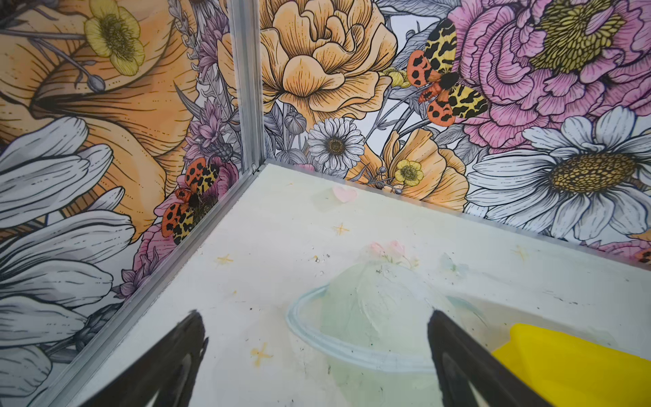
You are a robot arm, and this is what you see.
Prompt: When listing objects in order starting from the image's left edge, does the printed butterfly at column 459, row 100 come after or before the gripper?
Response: After

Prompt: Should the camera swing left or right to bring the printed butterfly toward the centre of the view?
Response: Right

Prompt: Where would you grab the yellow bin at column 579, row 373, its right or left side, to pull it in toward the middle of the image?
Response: Left

